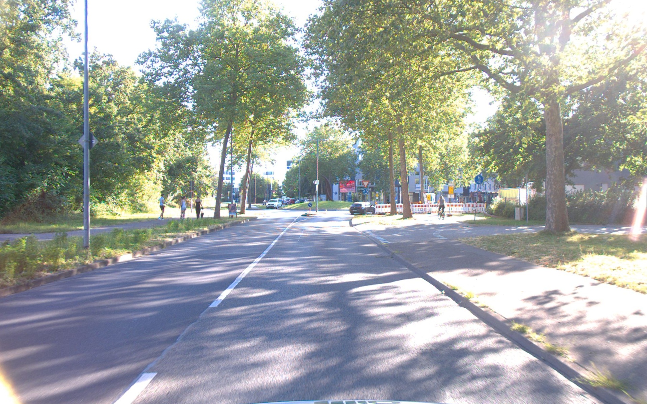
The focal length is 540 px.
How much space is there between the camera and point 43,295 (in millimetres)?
8744

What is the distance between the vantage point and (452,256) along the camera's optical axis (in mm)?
14517

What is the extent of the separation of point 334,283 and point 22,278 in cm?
556

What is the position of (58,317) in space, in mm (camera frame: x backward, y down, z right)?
(-6919, 1446, -3433)

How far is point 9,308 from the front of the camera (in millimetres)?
7510

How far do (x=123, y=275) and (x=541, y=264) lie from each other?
9.15 metres

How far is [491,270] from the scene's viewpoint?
11.8m

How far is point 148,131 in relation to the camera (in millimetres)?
58718

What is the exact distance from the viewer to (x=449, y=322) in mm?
6957

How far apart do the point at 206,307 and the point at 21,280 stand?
14.2 ft

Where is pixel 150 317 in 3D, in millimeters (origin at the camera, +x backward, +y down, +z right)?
(-6908, 1439, -2259)

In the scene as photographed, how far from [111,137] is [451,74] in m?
31.2

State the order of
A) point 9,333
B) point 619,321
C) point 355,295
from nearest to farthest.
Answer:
point 9,333
point 619,321
point 355,295

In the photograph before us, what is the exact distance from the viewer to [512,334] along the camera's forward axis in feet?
21.2

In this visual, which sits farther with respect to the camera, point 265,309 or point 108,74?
point 108,74

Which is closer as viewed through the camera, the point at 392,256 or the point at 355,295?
the point at 355,295

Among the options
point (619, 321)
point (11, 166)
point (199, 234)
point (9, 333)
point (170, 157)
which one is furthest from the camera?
point (170, 157)

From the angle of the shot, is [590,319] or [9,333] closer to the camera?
[9,333]

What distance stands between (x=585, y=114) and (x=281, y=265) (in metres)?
28.2

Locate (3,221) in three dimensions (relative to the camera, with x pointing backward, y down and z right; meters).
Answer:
(-27.38, 1.08, -16.35)

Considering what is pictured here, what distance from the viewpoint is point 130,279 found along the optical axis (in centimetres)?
1062

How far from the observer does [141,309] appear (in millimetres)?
7516

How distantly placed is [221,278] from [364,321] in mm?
4297
